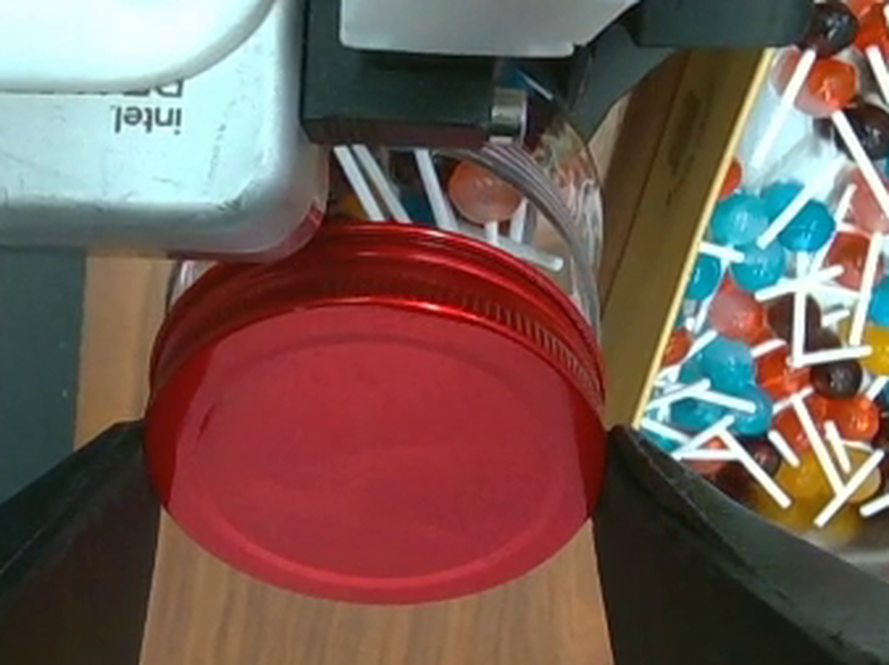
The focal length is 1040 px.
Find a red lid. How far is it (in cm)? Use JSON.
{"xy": [374, 463], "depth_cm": 13.9}
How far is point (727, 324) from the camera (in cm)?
26.9
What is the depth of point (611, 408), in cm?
25.6
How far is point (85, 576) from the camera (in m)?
0.110
